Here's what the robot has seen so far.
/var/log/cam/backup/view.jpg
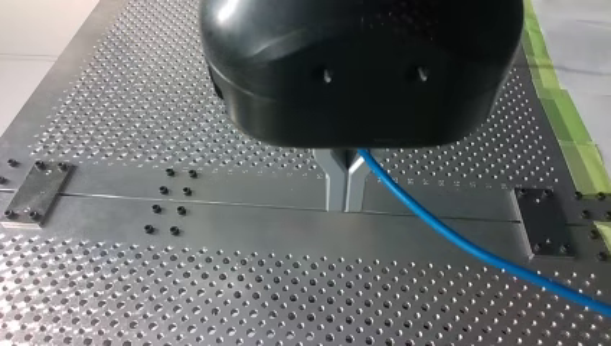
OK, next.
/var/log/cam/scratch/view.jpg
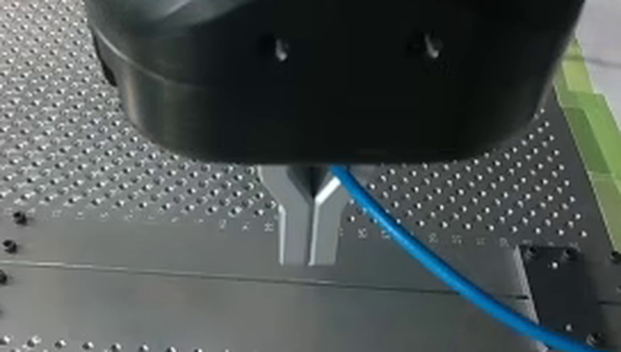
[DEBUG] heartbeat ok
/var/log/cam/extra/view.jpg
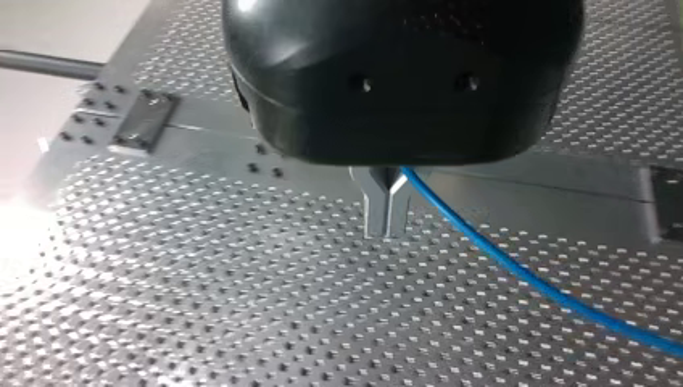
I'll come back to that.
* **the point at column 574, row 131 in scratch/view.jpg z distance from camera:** 71.5 centimetres.
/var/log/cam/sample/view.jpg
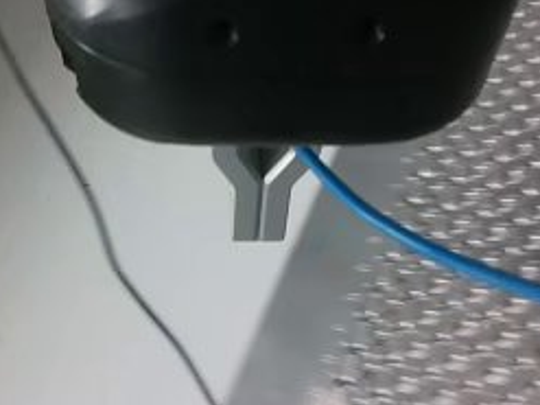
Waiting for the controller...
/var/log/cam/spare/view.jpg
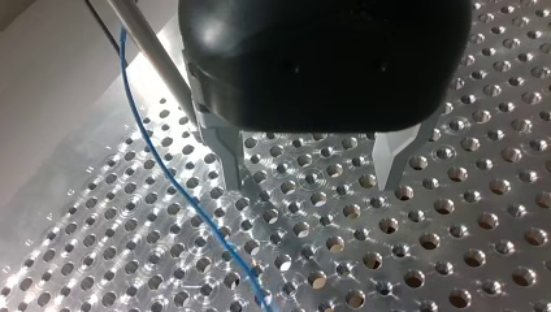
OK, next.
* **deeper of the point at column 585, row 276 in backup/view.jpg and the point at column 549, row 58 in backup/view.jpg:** The point at column 549, row 58 in backup/view.jpg.
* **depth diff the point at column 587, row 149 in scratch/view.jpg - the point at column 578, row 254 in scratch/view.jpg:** 9.9 centimetres.
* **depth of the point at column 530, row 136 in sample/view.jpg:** 41.7 centimetres.
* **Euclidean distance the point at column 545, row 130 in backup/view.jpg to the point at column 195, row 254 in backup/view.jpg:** 51.8 centimetres.
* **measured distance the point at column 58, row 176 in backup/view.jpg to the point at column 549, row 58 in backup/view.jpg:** 78.8 centimetres.
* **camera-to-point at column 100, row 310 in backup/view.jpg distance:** 45.7 centimetres.
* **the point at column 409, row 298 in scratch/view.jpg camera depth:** 55.0 centimetres.
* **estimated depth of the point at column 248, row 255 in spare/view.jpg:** 21.1 centimetres.
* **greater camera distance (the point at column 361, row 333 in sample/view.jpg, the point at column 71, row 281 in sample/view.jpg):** The point at column 71, row 281 in sample/view.jpg.
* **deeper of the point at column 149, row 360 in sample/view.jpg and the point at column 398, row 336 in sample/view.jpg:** The point at column 149, row 360 in sample/view.jpg.
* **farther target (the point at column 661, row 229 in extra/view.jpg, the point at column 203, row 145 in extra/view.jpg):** The point at column 203, row 145 in extra/view.jpg.
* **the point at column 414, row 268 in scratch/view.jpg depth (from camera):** 57.1 centimetres.
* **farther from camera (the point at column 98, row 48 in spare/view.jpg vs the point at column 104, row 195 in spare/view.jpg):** The point at column 98, row 48 in spare/view.jpg.
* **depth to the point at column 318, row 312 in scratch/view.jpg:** 53.0 centimetres.
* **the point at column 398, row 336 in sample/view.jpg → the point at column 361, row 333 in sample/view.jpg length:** 2.0 centimetres.
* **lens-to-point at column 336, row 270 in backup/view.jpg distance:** 49.0 centimetres.
